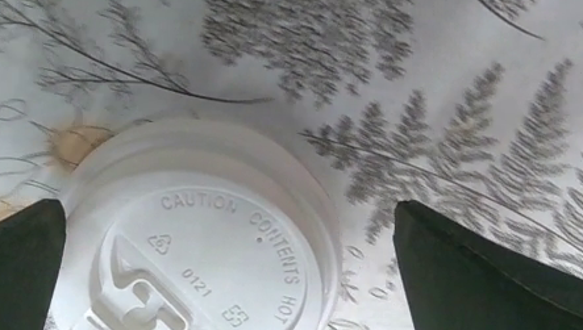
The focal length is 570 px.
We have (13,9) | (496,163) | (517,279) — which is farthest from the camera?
(496,163)

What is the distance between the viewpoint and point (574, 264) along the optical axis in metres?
0.179

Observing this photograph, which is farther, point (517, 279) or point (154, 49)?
point (154, 49)

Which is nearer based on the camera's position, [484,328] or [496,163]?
[484,328]

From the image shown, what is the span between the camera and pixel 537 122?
16.0 cm

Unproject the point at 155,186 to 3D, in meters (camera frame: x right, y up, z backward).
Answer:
(-0.038, -0.006, -0.154)

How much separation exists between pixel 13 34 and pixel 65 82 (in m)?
0.019

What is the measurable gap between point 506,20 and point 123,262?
0.401ft

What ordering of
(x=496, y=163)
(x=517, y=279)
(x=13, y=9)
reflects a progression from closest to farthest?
(x=517, y=279) < (x=13, y=9) < (x=496, y=163)

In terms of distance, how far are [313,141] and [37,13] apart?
0.083 metres

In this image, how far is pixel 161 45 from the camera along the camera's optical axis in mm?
147

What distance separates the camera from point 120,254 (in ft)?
0.523

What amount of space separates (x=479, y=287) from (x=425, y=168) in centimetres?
6.8

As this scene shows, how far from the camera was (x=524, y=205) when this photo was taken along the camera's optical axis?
0.170 m

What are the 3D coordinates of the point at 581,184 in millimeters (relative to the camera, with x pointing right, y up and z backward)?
(81, -5, -168)

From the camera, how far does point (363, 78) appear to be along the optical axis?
15.3cm

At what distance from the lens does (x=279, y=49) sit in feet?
0.488

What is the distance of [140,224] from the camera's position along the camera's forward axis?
0.157 metres

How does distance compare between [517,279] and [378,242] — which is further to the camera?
[378,242]

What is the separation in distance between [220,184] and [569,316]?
98 mm

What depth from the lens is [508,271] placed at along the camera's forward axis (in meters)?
0.093

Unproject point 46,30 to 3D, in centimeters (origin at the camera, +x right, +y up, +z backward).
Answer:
(-6.6, 3.6, -14.5)

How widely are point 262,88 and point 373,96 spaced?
0.030m
